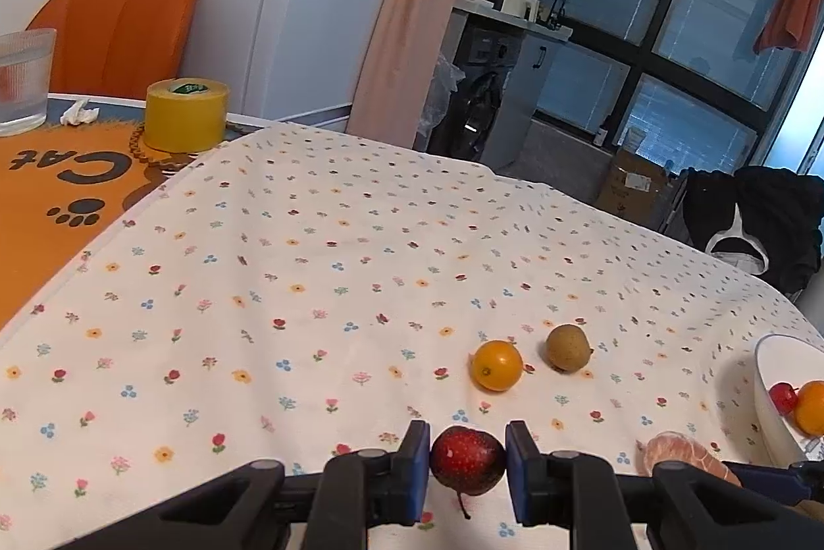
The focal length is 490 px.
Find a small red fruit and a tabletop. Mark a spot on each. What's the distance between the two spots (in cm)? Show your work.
Small red fruit: pixel (467, 460), depth: about 13.1 cm
Tabletop: pixel (318, 246), depth: about 30.2 cm
Offset across the image: about 12.9 cm
Depth offset = 30.2 - 13.1 = 17.1 cm
Distance = sqrt(offset across the image^2 + depth offset^2) = sqrt(12.9^2 + 17.1^2) = 21.4 cm
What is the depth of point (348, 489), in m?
0.09
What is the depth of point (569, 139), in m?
2.65
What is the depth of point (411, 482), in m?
0.10
